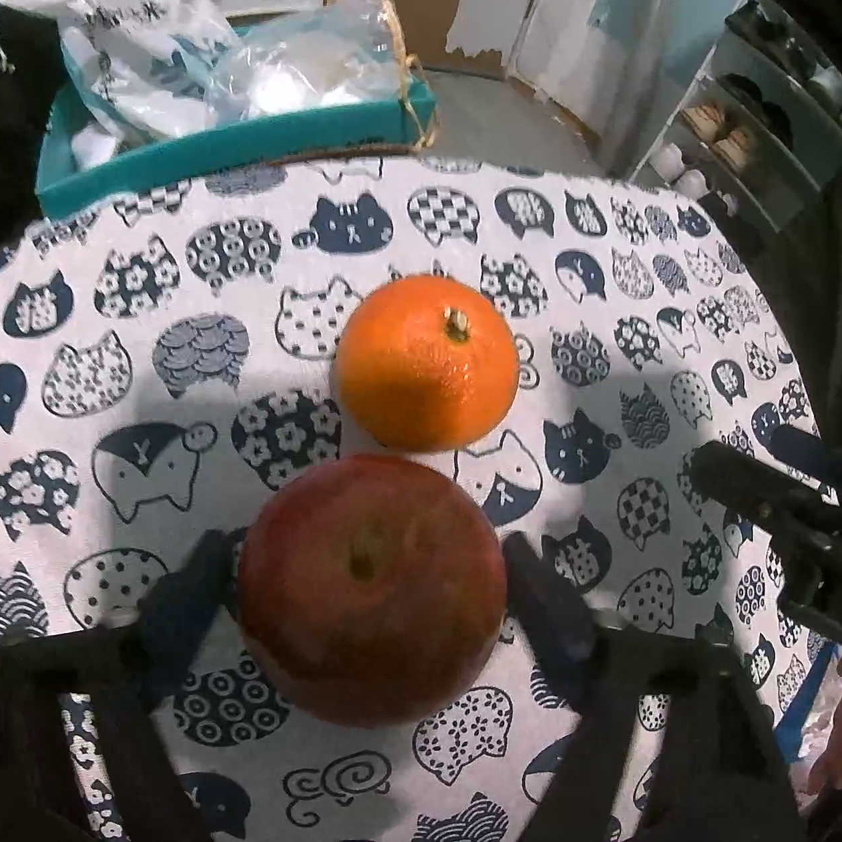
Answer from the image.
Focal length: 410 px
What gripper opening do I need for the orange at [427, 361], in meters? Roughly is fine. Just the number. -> 0.06
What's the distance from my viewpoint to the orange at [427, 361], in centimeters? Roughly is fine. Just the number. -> 12
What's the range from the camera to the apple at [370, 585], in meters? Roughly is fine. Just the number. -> 0.08
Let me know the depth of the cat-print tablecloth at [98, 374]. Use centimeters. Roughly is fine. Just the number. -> 14
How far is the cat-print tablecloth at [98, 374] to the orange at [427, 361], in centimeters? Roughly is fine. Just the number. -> 13
